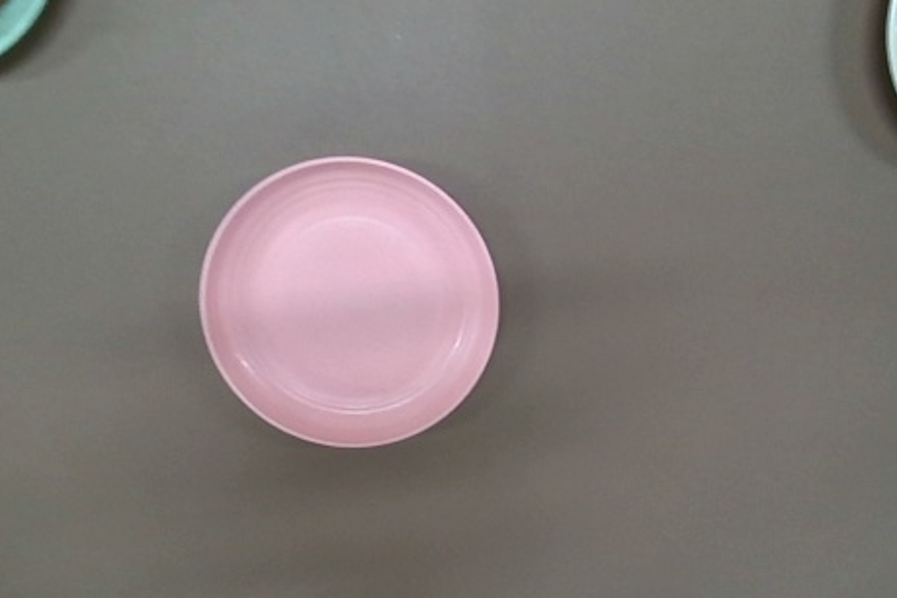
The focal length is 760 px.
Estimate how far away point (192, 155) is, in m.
0.49
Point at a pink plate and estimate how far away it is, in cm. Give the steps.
Pixel: (350, 303)
Endpoints: (200, 302), (497, 302)
Size in the image = 497 - 200 = 297 px
True size ~ 19.8 cm
Distance = focal length * true size / size in the image = 760 * 19.8 / 297 = 50.7 cm
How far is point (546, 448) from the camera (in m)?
0.57
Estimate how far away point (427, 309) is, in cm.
52.9
